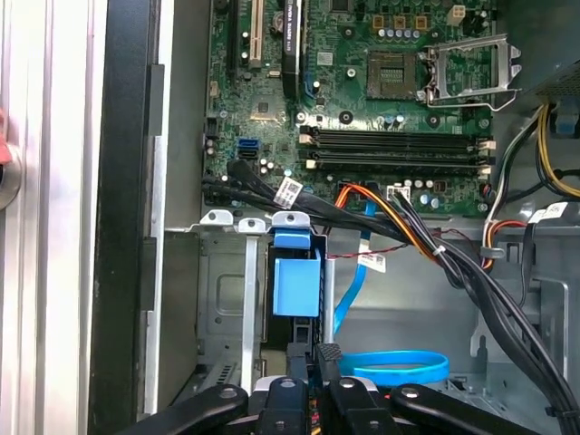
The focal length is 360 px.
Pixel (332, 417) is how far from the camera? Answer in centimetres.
10.5 centimetres
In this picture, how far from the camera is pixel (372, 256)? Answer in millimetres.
258 millimetres
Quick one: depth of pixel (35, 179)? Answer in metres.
0.331 metres
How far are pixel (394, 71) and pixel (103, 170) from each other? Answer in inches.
10.0 inches
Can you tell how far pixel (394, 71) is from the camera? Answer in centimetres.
30.7 centimetres
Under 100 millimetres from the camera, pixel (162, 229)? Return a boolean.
false
